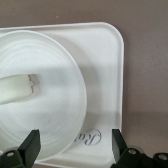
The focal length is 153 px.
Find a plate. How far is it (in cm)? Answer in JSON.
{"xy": [57, 102], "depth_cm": 24.2}
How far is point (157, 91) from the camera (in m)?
0.212
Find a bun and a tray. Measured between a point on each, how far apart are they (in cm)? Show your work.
Bun: at (13, 88), depth ≈ 21.9 cm
Tray: at (105, 55), depth ≈ 22.0 cm
Gap in the image plane ≈ 14.2 cm
Depth gap = 22.0 − 21.9 = 0.1 cm
Total distance = √(gap in the image plane² + depth gap²) = √(14.2² + 0.1²) = 14.2 cm
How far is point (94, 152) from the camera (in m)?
0.235
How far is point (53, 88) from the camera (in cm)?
24.2
